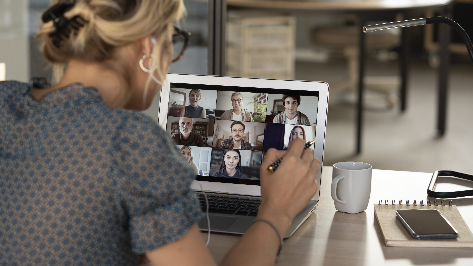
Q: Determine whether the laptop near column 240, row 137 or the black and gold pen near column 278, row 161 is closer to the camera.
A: the black and gold pen
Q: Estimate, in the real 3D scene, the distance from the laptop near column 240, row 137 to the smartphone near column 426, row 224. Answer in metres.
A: 0.403 metres
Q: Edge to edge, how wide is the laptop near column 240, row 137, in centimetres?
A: 31.9 centimetres
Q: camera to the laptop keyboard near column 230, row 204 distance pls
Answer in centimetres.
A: 128.8 centimetres
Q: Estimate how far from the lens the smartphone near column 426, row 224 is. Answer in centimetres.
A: 115.6 centimetres
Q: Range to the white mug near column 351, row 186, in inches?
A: 49.1 inches
